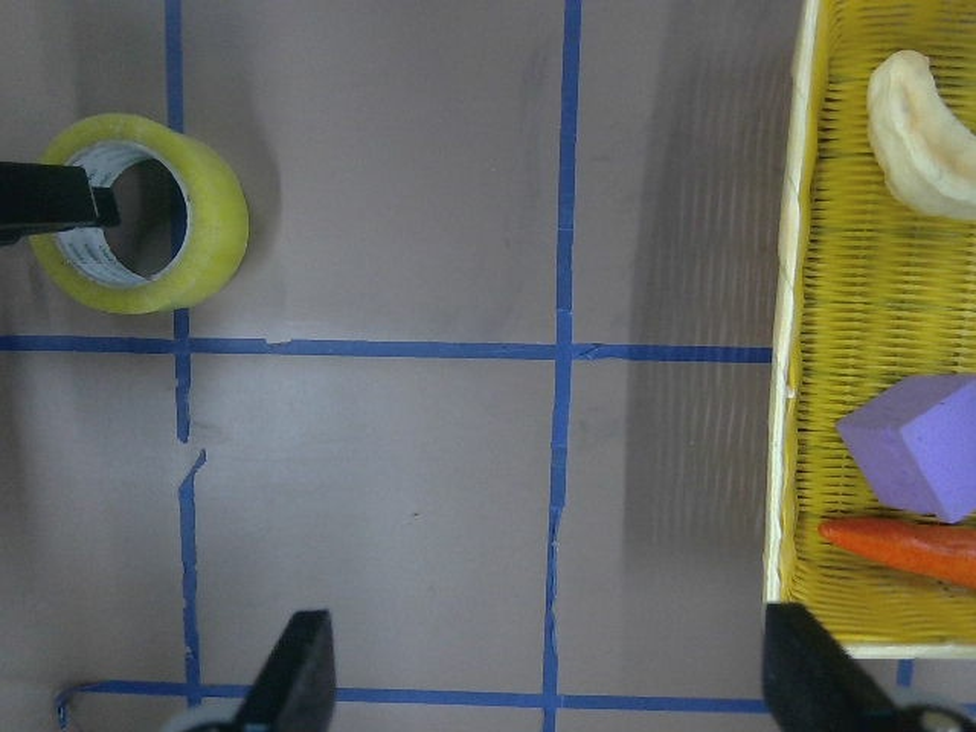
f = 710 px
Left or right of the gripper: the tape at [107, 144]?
left
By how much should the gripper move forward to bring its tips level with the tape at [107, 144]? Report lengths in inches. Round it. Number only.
10
